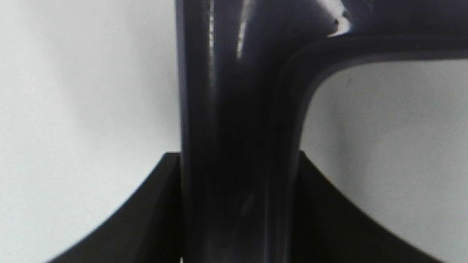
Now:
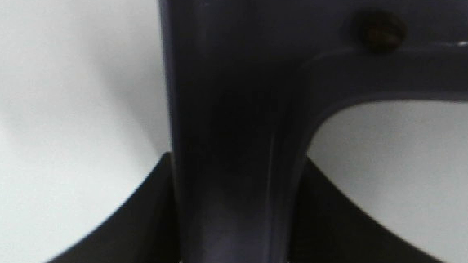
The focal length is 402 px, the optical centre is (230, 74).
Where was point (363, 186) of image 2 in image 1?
[387, 187]
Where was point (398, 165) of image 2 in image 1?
[414, 165]
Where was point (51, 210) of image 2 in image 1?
hidden
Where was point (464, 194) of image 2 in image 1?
out of view
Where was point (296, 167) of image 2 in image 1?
on the gripper
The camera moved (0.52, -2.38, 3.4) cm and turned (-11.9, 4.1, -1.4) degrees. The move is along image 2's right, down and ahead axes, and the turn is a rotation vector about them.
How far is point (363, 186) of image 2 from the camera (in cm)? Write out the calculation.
Match in image 1: (387, 187)
Lens distortion: small
Without the rotation = (387, 187) rotated by (11.9, -4.1, 1.4) degrees = (348, 102)
Disparity in y = 102 − 186 = -84 px
Pixels from centre = 102 − 74 = 28 px
Depth = (focal length × move down − pixels from centre × move ahead) / disparity = (402 × (-2.38) − 28 × 3.4) / (-84) = (-956.76 − 95.2) / (-84) = -1051.96 / (-84) = 12.5 cm
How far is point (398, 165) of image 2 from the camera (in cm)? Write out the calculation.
Match in image 1: (414, 165)
Lens distortion: small
Without the rotation = (414, 165) rotated by (11.9, -4.1, 1.4) degrees = (375, 82)
Disparity in y = 82 − 165 = -83 px
Pixels from centre = 82 − 74 = 8 px
Depth = (focal length × move down − pixels from centre × move ahead) / disparity = (402 × (-2.38) − 8 × 3.4) / (-83) = (-956.76 − 27.2) / (-83) = -983.96 / (-83) = 11.9 cm
